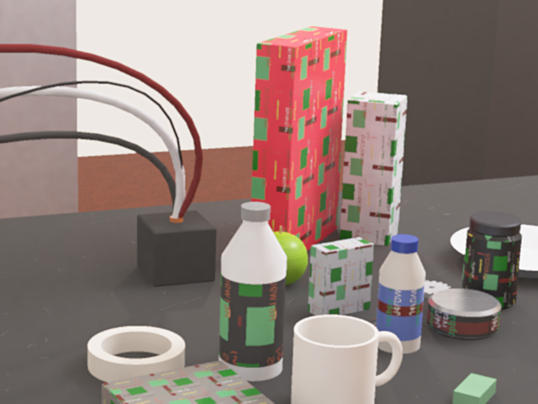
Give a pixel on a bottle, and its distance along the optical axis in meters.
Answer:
(401, 295), 1.359 meters

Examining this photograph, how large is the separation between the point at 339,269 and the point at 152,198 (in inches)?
151.26

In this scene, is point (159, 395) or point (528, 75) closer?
point (159, 395)

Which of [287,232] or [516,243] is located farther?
[287,232]

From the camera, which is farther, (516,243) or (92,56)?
(516,243)

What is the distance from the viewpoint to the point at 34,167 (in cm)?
399.4

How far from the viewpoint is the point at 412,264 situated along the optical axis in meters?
1.358

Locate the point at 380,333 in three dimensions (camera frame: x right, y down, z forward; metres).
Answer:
(0.112, 0.133, 1.240)

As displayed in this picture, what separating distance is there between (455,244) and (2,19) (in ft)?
8.120

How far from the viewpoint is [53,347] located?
136.1 cm

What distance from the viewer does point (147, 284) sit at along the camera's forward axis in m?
1.561

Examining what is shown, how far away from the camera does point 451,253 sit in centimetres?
172.5

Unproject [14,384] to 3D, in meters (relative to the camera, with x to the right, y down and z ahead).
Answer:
(-0.262, 0.187, 1.266)

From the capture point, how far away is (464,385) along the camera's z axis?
126.5 centimetres

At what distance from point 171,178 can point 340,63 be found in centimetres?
31.9

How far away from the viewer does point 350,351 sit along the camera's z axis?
1182 mm

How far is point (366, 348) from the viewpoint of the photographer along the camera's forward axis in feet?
3.906

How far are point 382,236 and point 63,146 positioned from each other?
7.955 feet
